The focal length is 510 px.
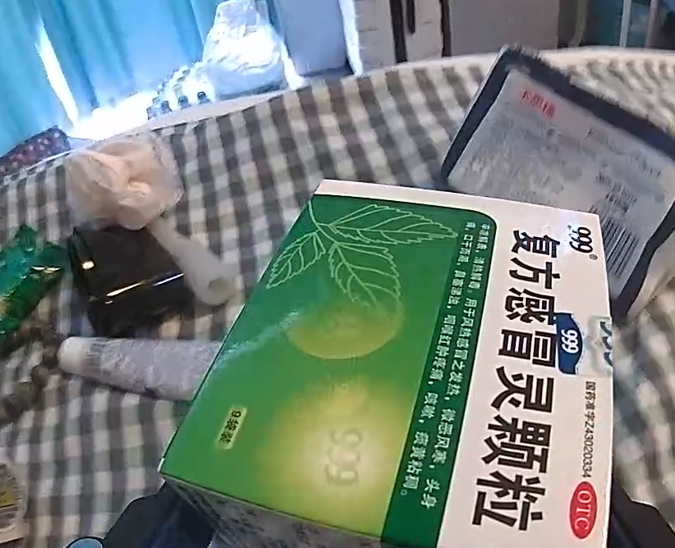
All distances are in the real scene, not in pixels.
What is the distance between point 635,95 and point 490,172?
16.6 cm

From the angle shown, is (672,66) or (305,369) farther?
(672,66)

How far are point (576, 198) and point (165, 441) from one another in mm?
217

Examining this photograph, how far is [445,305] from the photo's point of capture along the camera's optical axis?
0.096 m

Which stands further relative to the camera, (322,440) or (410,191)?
(410,191)

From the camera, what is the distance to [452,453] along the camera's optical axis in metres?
0.076

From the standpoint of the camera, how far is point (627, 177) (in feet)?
0.641

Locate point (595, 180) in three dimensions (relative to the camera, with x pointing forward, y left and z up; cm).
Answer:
(20.5, -11.6, 4.5)

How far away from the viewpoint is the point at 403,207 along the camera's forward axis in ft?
0.389

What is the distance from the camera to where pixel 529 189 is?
0.224 metres

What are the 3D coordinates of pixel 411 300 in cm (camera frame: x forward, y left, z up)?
(9.9, -1.5, -0.5)

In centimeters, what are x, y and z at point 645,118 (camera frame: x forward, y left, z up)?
(18.7, -13.4, 7.3)

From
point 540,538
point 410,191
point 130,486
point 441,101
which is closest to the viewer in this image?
point 540,538

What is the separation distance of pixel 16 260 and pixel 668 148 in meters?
0.369

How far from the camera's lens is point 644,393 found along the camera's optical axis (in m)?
0.179

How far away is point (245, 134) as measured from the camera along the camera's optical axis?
1.025 ft

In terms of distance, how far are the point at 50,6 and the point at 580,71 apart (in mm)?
2024

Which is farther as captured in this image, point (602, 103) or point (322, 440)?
point (602, 103)

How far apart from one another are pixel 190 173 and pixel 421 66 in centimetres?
16.9

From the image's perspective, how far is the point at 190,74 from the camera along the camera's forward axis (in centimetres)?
157.7

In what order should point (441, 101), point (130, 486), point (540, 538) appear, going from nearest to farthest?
point (540, 538), point (130, 486), point (441, 101)

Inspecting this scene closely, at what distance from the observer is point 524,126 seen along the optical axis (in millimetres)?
220
